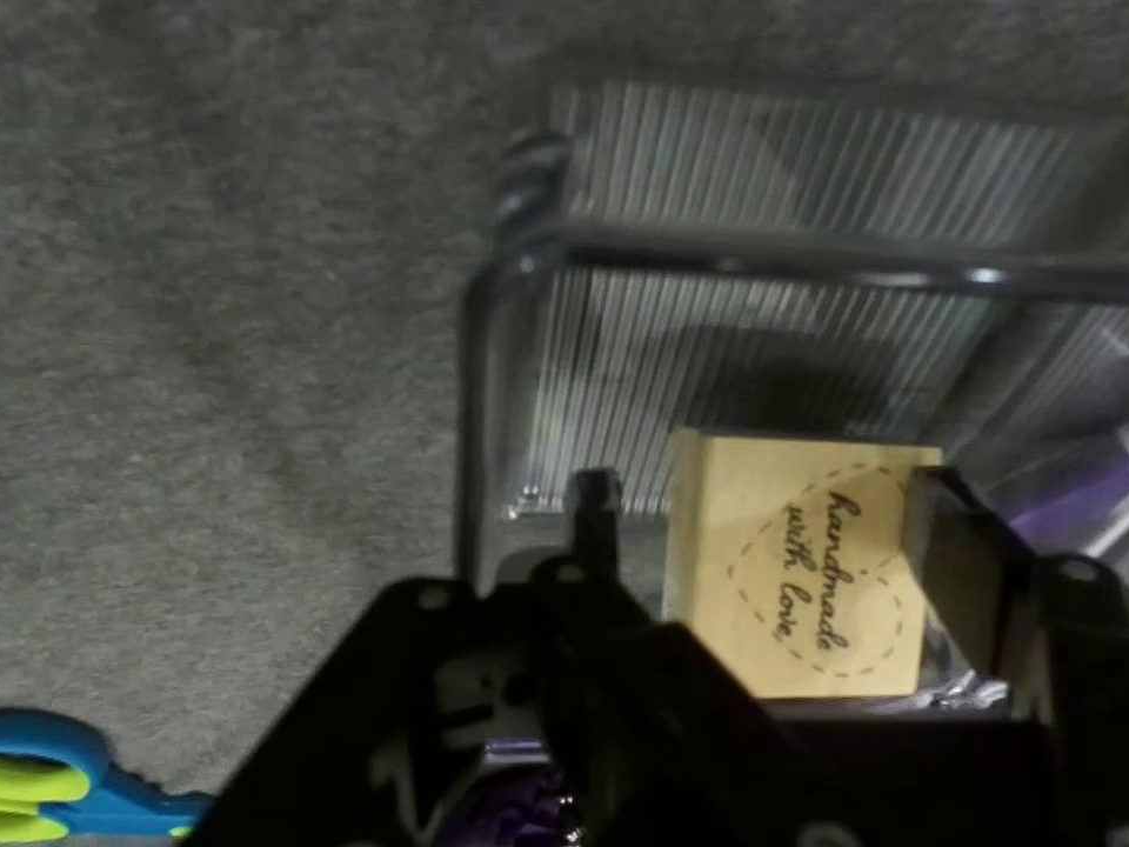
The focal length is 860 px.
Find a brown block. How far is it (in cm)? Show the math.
Pixel: (806, 566)
Edge pixels: (790, 699), (806, 441)
Span in the image = sqrt((806 - 790)^2 + (699 - 441)^2) = 258 px
True span: about 4.8 cm
Distance from the camera = focal length * true span / span in the image = 860 * 4.8 / 258 = 16.0 cm
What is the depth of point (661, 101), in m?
0.131
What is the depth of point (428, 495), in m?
0.197
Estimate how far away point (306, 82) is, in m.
0.123
